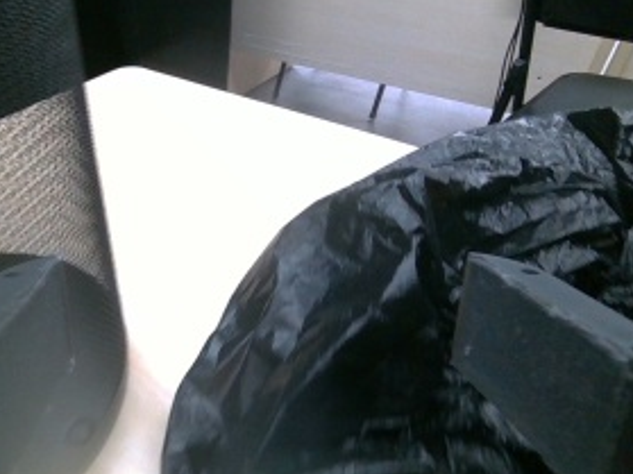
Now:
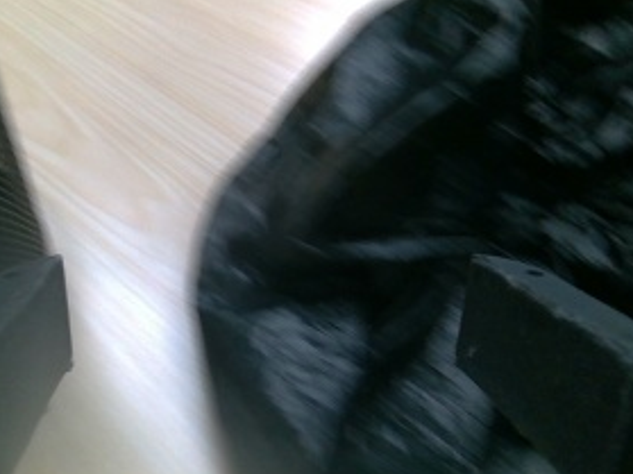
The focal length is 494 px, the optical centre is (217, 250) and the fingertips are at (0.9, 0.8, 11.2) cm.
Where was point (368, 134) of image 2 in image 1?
[307, 343]
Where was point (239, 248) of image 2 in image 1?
[197, 455]
